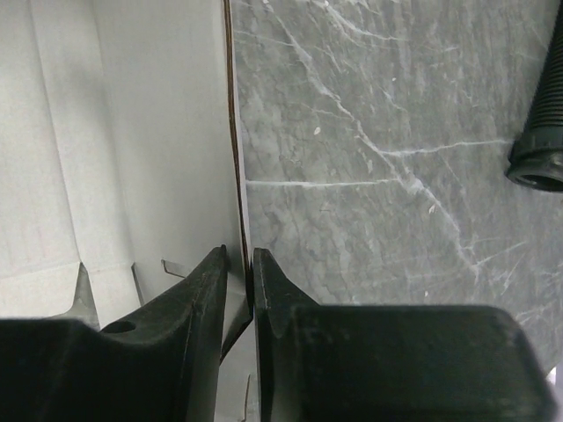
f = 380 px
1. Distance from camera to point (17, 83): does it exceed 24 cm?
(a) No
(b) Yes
a
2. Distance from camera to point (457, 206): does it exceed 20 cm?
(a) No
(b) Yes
b
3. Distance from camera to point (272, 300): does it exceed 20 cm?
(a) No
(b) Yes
a
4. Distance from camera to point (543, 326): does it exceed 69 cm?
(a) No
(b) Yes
a
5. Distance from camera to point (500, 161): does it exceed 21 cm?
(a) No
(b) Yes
b
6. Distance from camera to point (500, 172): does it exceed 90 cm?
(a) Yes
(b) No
b
